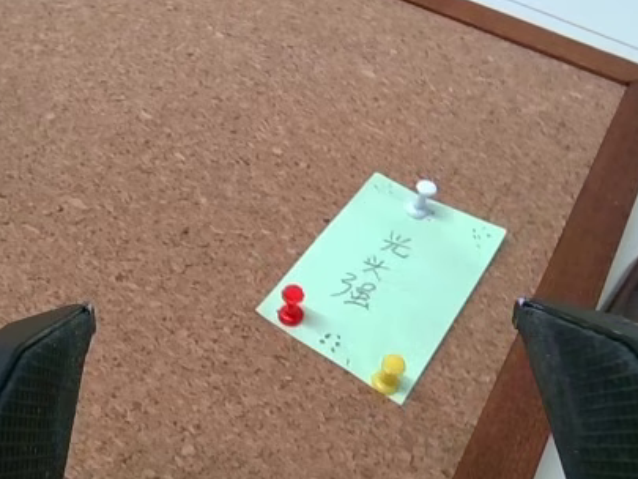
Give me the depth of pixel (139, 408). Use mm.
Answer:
160
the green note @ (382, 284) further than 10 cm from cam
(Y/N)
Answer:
Y
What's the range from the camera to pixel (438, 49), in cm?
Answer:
28.7
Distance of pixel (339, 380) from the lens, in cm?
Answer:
17.5
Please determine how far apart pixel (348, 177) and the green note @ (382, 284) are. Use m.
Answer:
0.048
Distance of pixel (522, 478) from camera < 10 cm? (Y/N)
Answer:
N
